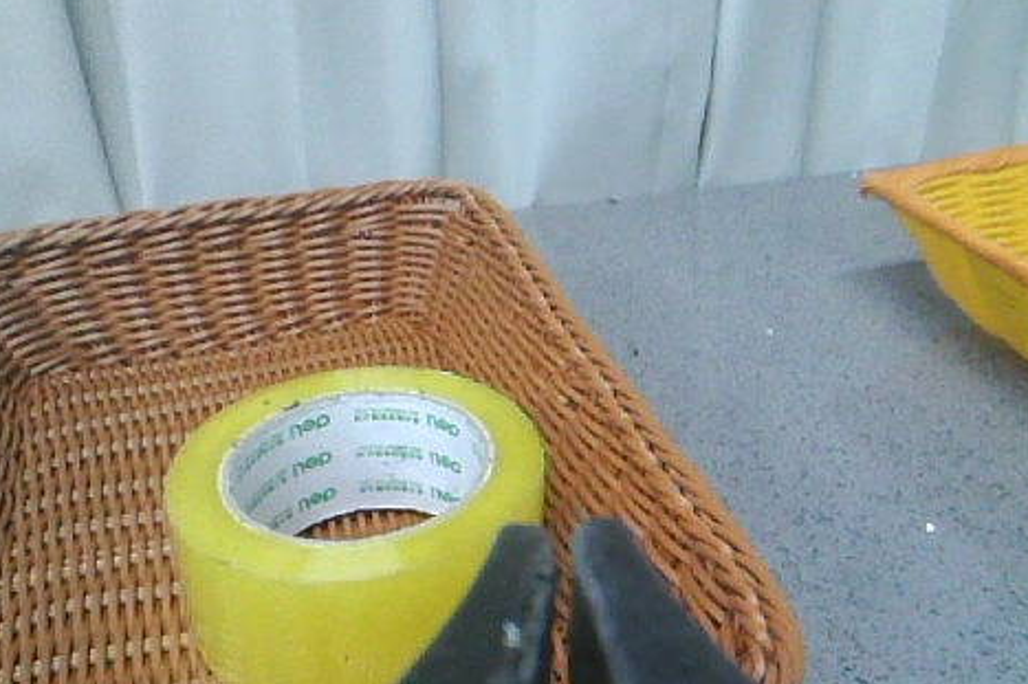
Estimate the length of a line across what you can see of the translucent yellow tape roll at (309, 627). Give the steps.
Actual span ≈ 11.4 cm
Edge pixels: (206, 658), (453, 376)
Span in the image = √((453 - 206)² + (658 - 376)²) = 375 px
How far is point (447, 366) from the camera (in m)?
0.47
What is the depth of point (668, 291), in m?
0.57
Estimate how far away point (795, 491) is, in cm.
41.9
